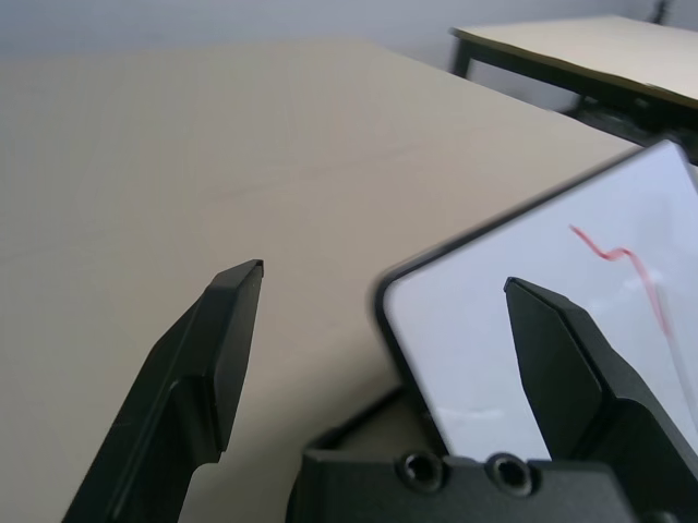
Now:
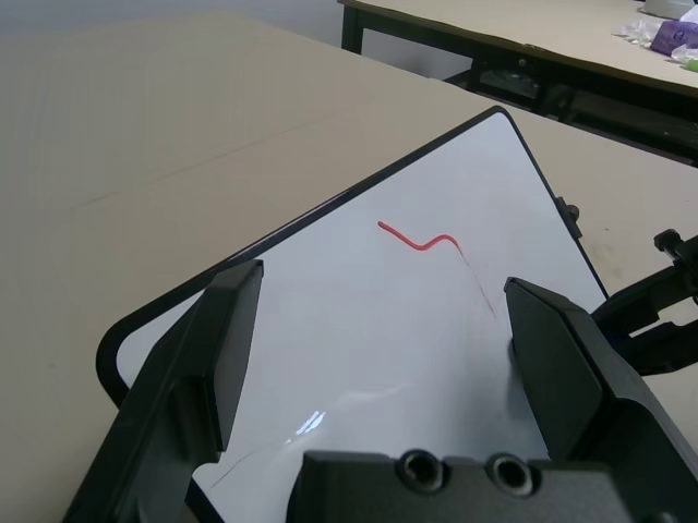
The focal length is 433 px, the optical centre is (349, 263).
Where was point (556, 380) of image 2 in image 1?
on the gripper
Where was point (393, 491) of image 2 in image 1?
on the gripper
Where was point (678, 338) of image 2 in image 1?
out of view
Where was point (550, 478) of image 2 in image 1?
on the gripper
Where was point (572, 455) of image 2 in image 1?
on the gripper
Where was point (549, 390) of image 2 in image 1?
on the gripper
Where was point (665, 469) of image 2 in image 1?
on the gripper
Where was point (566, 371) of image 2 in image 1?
on the gripper
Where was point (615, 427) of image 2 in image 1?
on the gripper
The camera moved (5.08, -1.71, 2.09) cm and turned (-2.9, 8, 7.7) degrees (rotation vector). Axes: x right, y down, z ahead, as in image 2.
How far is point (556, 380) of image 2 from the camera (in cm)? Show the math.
In image 1: it moves with the camera, so can't triangulate
Depth ≈ 9.5 cm
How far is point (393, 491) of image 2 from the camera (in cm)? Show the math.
In image 1: it moves with the camera, so can't triangulate
Depth ≈ 5.6 cm
